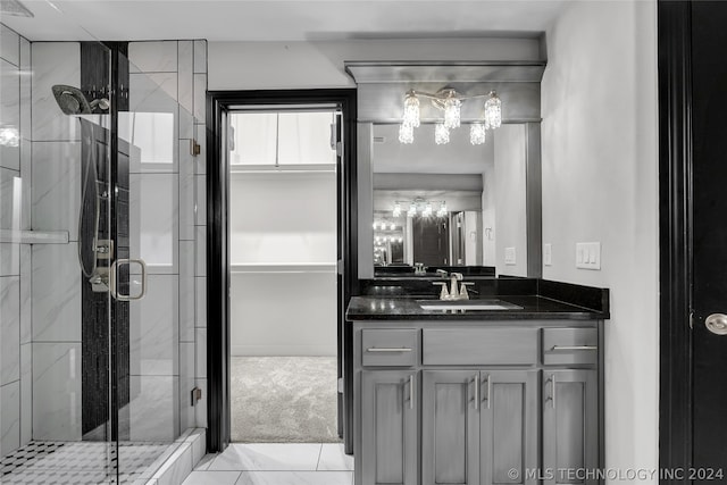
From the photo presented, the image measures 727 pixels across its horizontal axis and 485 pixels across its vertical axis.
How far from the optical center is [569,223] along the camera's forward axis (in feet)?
6.56

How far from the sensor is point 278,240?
4.00 m

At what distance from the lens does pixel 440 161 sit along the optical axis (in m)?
2.41

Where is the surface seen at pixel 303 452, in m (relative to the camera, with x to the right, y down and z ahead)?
(-0.33, 1.15, 2.35)

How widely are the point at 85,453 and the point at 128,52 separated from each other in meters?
2.04

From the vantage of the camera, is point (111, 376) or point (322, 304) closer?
point (111, 376)

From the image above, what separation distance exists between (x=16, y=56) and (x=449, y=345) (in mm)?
1886

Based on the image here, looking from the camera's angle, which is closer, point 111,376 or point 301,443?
point 111,376

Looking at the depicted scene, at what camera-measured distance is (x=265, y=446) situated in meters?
2.41

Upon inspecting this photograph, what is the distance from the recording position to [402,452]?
171 cm

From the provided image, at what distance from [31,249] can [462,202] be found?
198 cm

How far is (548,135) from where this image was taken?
2250 millimetres

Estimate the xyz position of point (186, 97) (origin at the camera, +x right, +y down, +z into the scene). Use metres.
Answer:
(-1.00, -0.82, 2.41)

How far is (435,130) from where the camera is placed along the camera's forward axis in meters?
2.39

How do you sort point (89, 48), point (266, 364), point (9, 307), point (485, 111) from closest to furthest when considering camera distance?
point (9, 307)
point (89, 48)
point (485, 111)
point (266, 364)

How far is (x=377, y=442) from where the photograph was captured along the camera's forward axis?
1.71m

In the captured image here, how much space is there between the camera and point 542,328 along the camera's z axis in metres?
1.73

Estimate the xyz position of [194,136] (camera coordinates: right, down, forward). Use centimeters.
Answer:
(-93, -59, 237)

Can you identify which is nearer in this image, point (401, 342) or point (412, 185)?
point (401, 342)

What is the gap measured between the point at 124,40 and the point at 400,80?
1548 mm

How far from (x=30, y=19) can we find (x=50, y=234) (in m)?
0.73

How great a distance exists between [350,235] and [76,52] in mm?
1457

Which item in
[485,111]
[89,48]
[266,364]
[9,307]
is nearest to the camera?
[9,307]
